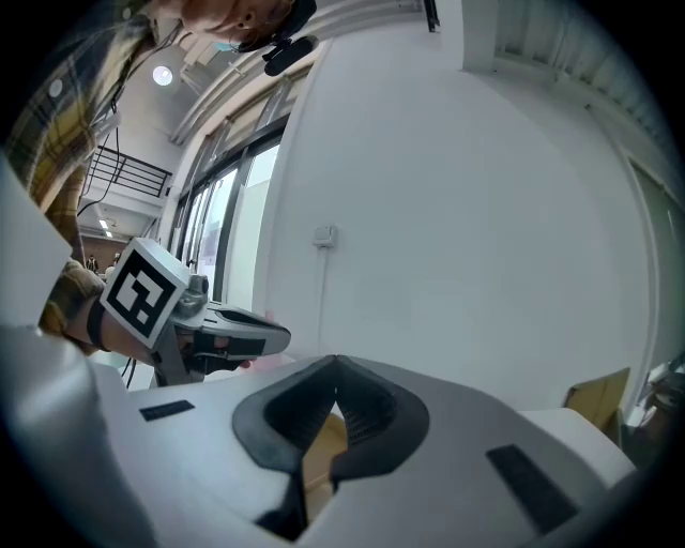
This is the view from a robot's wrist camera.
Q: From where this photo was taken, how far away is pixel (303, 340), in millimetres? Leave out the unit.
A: 624
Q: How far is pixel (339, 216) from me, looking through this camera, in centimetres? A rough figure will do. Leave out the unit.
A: 62
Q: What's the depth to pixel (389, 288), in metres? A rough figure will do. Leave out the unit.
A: 0.52
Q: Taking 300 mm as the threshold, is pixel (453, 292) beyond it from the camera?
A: yes
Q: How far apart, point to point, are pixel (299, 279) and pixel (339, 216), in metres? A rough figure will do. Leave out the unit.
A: 0.31
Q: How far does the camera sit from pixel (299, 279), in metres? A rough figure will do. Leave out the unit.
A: 0.66
